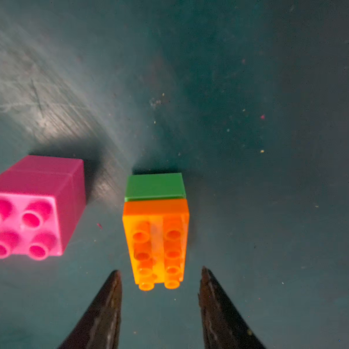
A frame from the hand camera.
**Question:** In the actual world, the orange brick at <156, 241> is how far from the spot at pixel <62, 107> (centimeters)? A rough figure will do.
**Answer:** 8 centimeters.

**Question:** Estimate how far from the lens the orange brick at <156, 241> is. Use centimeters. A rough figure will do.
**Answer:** 10 centimeters.

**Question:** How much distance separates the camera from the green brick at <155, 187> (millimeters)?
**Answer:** 111 millimeters.

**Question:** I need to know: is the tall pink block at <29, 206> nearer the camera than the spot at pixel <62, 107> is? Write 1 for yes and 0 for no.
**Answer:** 1

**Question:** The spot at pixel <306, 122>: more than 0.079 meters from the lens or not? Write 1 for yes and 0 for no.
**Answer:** 1

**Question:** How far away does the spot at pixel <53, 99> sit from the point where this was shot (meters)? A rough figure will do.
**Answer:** 0.10 meters.

